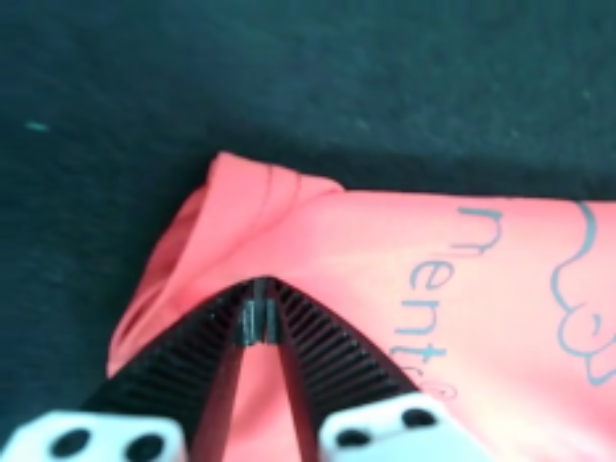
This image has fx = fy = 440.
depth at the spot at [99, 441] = 0.071m
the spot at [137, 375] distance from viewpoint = 0.087m
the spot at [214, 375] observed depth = 0.091m
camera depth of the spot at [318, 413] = 0.082m
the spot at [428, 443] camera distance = 0.074m
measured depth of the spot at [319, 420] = 0.080m
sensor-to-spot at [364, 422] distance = 0.077m
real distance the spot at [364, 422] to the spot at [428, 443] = 0.011m
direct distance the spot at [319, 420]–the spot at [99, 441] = 0.037m
